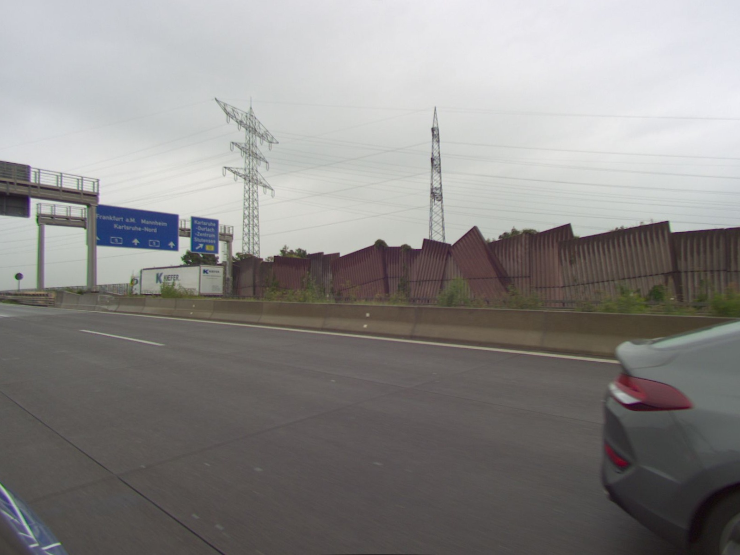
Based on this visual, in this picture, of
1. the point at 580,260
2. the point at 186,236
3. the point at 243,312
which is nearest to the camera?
the point at 243,312

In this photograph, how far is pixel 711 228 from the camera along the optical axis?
25183 millimetres

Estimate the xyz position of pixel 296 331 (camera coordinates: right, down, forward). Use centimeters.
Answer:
(-223, 160, 1406)

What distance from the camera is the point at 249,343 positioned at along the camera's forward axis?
11.5 m

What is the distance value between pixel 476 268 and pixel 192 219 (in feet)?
115

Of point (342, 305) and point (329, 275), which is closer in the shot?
point (342, 305)

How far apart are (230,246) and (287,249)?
1208 centimetres

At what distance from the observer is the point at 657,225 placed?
2671 cm

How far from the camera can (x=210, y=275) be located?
4318 centimetres

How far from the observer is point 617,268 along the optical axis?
28.1m

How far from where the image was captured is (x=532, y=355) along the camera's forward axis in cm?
909

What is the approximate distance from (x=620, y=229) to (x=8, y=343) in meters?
36.3

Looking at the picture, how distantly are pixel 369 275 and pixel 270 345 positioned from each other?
3127 cm

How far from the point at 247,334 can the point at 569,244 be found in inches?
935

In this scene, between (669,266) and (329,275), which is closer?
(669,266)

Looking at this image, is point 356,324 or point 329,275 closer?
point 356,324

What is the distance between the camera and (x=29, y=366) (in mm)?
8674

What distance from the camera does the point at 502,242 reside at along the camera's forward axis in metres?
33.4

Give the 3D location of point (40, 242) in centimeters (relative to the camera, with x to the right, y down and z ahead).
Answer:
(-3046, -313, 4329)

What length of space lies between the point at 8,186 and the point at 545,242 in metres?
35.5

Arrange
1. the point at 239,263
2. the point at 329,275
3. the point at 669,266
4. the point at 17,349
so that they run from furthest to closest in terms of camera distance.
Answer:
the point at 239,263
the point at 329,275
the point at 669,266
the point at 17,349

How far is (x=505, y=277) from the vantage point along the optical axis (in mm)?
33067

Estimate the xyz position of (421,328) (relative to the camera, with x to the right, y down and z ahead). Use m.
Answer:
(1.32, 1.29, 11.89)
